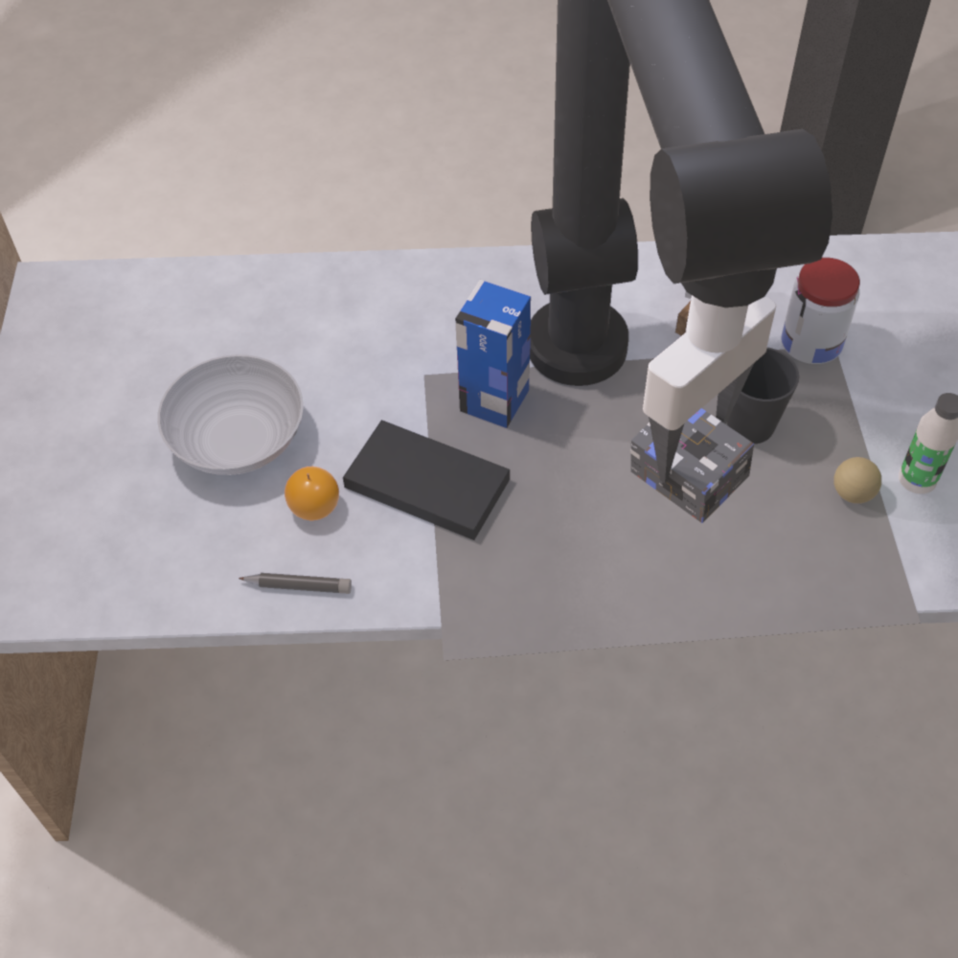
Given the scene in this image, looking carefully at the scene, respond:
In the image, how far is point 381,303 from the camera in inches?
72.37

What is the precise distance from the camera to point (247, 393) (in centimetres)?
172.8

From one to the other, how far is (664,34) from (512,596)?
70.9cm

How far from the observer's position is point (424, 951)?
1.933m

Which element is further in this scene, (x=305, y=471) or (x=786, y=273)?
(x=786, y=273)

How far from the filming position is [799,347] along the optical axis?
1.738 m

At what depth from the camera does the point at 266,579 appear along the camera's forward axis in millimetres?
1563

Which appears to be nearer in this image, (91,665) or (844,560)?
(844,560)

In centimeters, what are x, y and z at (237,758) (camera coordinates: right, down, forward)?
(-38.7, 44.7, 211.4)

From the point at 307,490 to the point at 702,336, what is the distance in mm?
631

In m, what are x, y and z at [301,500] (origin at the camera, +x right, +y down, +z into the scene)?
(-0.213, 0.026, 1.586)

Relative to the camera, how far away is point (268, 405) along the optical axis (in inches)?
67.74

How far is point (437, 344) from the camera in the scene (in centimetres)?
179.3

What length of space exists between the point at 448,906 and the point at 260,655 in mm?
531

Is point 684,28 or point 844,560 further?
point 844,560

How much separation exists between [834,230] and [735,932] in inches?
56.95

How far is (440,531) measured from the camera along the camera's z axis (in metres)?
1.618
